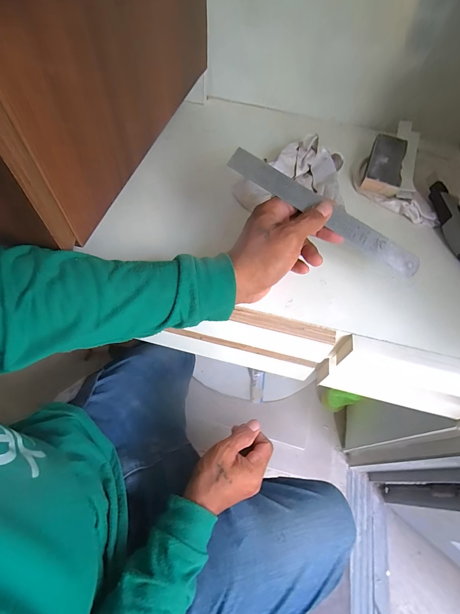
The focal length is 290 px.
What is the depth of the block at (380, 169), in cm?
46.3
